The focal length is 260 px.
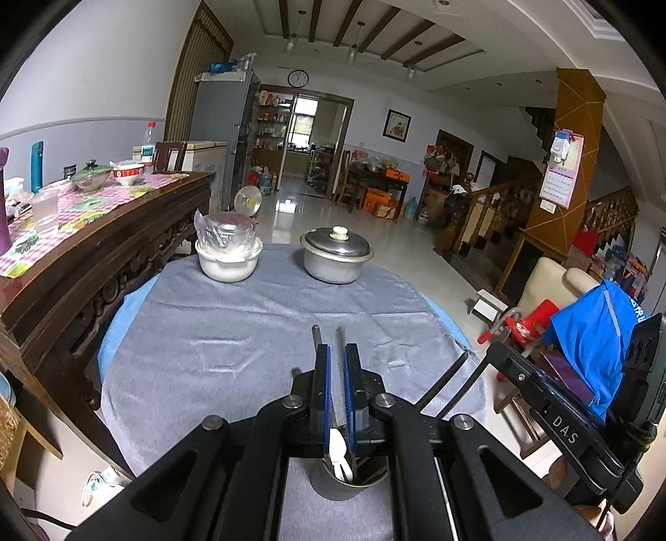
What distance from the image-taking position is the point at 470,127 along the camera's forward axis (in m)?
4.151

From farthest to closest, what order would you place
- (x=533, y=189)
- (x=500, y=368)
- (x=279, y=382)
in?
(x=533, y=189), (x=279, y=382), (x=500, y=368)

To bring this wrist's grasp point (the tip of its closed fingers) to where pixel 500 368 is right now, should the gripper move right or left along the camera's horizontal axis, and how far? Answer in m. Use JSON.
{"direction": "right", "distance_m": 0.126}

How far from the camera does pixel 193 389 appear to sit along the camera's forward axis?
1.136 ft

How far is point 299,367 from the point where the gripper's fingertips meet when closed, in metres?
0.346

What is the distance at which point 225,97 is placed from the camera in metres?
2.130

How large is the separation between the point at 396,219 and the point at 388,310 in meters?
4.159

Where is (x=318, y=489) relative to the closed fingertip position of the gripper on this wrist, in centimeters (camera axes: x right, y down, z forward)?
(-1.7, 22.3, 11.7)

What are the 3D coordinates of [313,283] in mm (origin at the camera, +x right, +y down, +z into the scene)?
(-53, -7, 719)

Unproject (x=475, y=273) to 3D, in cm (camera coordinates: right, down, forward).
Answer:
(165.3, -14.2, 263.6)

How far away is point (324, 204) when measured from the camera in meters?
4.272

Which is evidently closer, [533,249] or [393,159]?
[533,249]

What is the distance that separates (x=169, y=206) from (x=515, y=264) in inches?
104.48

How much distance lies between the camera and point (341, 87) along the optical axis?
3.629 m

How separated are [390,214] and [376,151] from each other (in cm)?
130.0

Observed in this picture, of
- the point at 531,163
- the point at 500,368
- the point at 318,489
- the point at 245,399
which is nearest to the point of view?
the point at 500,368

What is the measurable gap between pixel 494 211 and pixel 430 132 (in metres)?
2.428

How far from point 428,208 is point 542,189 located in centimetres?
326.9

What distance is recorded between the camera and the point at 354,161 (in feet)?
14.193

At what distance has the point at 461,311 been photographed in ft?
6.782

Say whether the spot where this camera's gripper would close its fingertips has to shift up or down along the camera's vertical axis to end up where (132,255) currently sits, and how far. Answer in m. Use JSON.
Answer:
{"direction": "up", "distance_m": 0.106}

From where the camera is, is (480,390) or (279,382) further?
(480,390)

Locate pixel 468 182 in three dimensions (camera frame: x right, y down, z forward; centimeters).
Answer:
(183.3, -138.8, 289.5)

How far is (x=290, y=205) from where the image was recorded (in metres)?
3.782

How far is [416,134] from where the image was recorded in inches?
167.09

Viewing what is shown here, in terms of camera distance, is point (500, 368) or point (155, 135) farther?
point (155, 135)

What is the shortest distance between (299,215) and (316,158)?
205.8 cm
